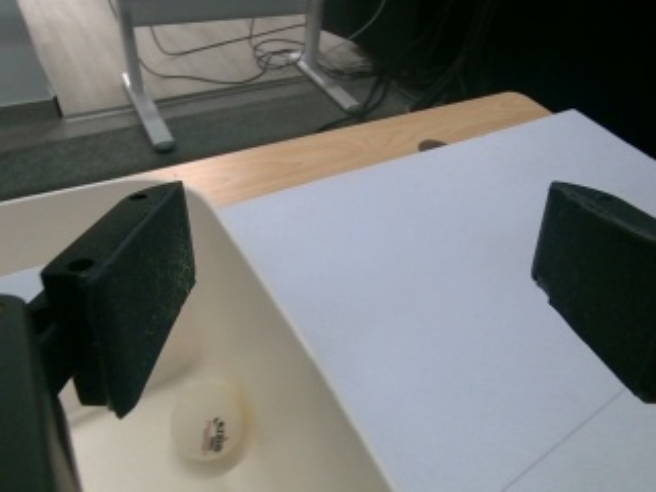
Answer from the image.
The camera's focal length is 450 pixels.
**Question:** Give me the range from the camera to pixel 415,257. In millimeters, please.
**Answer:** 390

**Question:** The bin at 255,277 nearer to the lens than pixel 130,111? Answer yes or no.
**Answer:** Yes.

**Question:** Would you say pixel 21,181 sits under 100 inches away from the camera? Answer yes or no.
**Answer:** Yes.

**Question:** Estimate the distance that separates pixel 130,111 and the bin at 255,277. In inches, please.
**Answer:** 69.1

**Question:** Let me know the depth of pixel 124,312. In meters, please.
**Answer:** 0.075

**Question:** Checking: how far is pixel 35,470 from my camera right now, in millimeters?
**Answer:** 43

